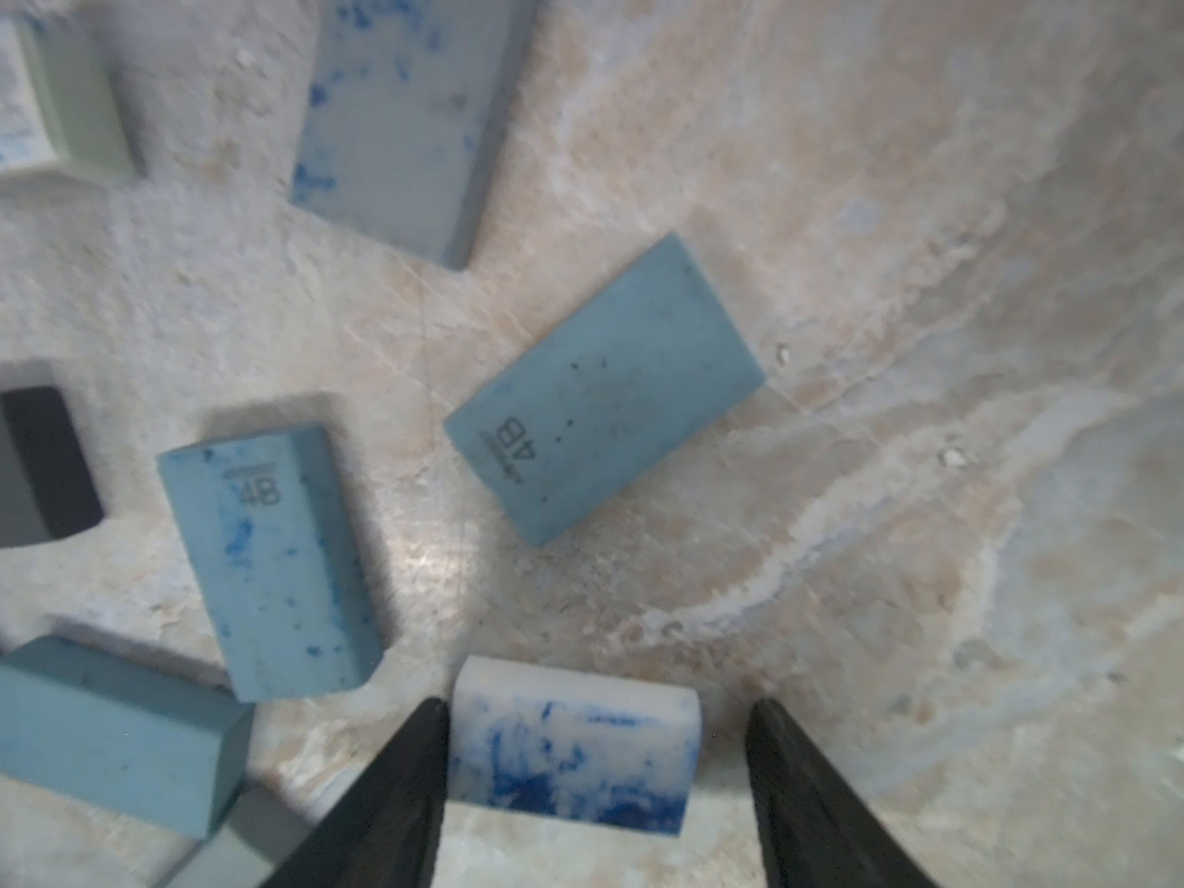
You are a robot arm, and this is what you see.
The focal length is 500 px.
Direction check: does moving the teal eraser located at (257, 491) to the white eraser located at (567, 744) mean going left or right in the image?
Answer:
right
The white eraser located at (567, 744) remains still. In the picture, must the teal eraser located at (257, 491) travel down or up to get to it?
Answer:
down
